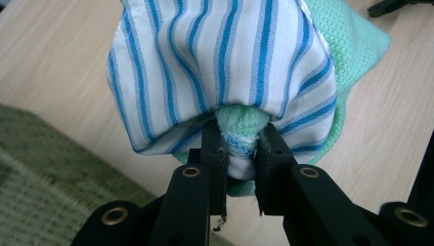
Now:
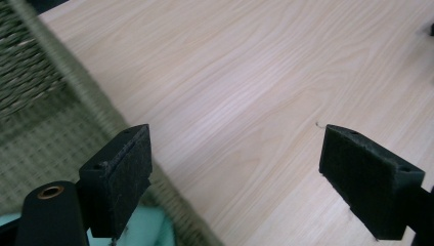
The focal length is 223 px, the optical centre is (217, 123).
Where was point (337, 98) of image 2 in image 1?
hidden
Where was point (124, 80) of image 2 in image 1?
[70, 109]
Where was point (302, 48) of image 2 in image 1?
hidden
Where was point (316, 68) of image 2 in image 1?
hidden
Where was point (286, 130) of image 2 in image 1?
hidden
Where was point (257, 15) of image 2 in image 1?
out of view
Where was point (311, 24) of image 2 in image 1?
out of view
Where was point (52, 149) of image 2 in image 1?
[30, 195]
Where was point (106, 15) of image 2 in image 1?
[25, 45]
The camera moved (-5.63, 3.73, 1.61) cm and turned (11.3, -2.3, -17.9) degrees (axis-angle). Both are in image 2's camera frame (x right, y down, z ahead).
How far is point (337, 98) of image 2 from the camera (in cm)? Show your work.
Match in image 1: hidden, so can't triangulate
Depth ≈ 28.6 cm
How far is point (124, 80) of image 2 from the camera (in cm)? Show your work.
Match in image 1: (70, 109)
Lens distortion: small
Corrected for the turn = (70, 109) rotated by (-11.3, 2.3, 17.9) degrees = (88, 110)
Parallax in x = 88 - 124 = -36 px
Pixels from centre = 88 - 217 = -129 px
Depth = (focal length · move right - pixels from centre · move ahead) / parallax = (223 · (-5.63) - (-129) · 1.61) / (-36) = (-1255.49 - (-207.69)) / (-36) = -1047.8 / (-36) = 29.1 cm
